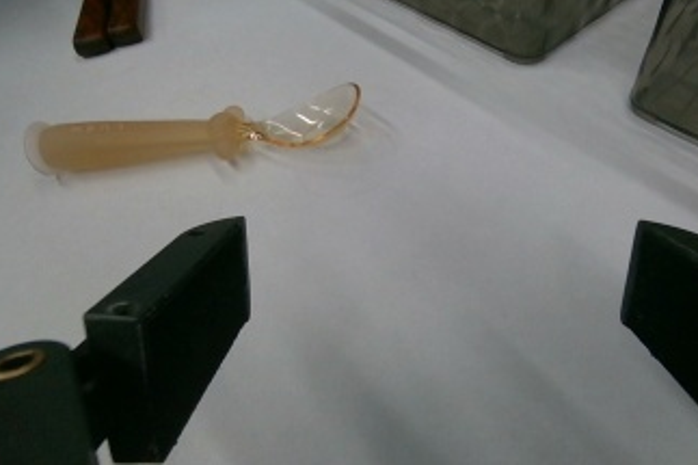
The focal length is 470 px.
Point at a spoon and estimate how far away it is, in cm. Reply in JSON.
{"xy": [98, 145], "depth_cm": 18.0}
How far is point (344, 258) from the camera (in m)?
0.15
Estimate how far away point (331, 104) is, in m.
0.20
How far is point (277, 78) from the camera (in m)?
0.22
